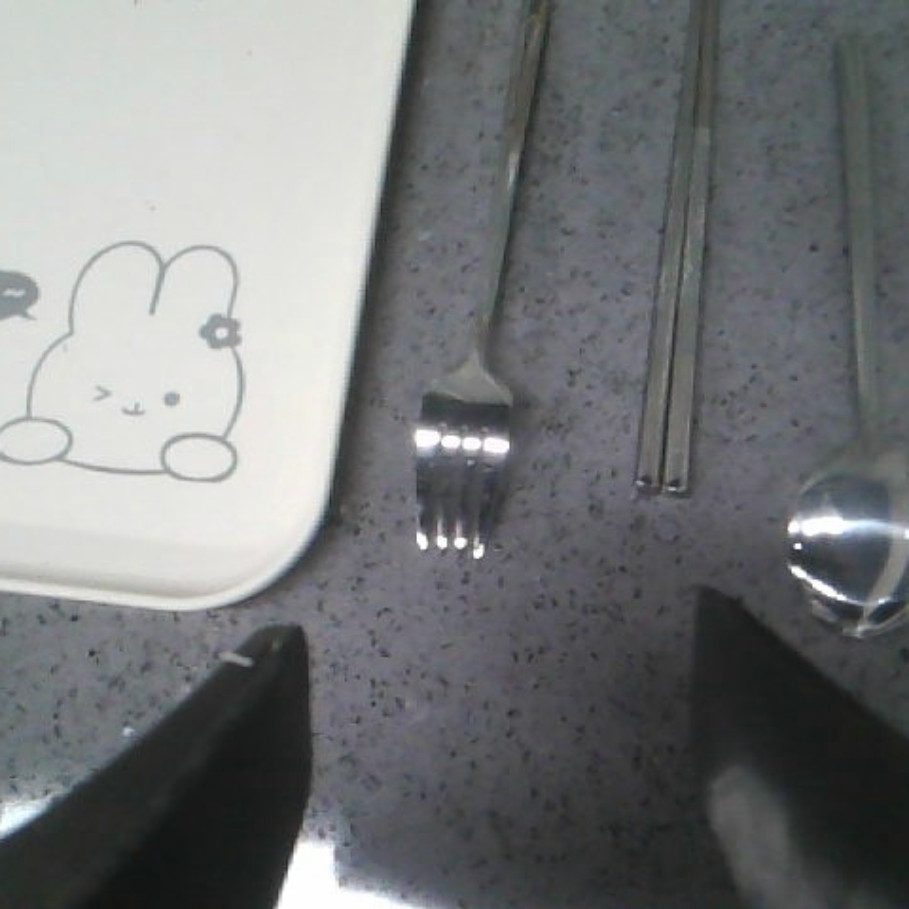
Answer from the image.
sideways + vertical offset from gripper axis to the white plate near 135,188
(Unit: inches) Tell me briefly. You'd move 4.4 in to the left and 1.6 in up.
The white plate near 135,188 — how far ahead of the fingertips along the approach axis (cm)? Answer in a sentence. Projected onto the approach axis, the distance from the fingertips to the white plate near 135,188 comes to 19.4 cm.
